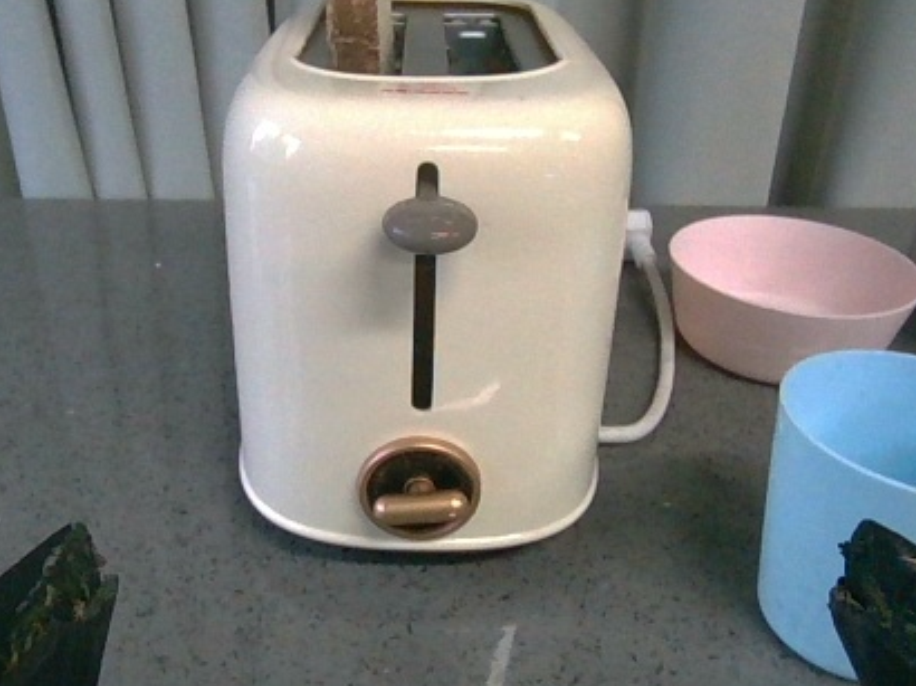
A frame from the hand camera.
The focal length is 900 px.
Prompt: Robot self-check: advance 20 cm in gripper direction; still short of the toaster seen at [423, 293]? Return a boolean.
Response: false

